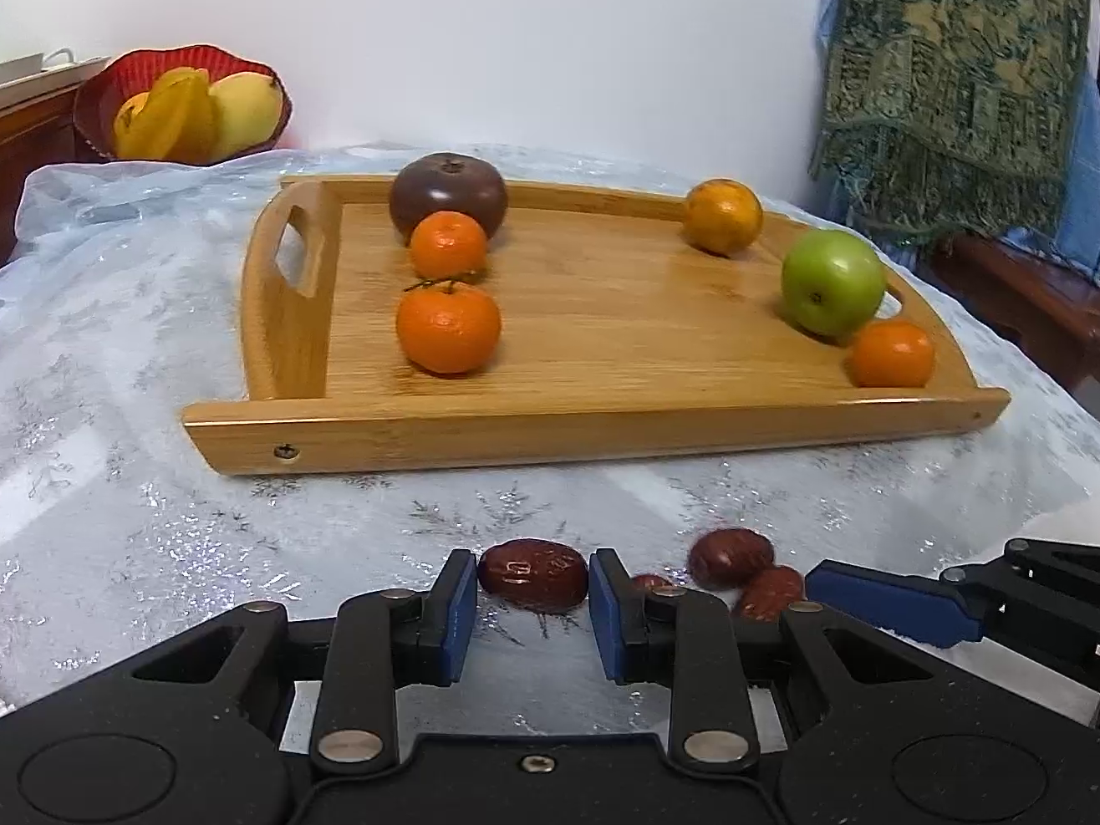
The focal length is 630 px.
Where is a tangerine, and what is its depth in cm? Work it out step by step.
Location: (449, 327)
Edge pixels: (396, 327), (501, 327)
Apparent size = 501 - 396 = 105 px
Actual size ≈ 3.8 cm
Distance = focal length * actual size / apparent size = 630 * 3.8 / 105 = 22.8 cm
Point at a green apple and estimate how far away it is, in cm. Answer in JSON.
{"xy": [830, 271], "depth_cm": 28.3}
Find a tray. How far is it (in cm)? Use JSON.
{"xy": [639, 346], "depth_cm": 27.3}
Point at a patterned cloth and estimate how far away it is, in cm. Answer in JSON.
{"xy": [959, 37], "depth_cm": 61.7}
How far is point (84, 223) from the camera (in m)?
0.331
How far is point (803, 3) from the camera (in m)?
0.661
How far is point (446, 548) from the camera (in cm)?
18.1
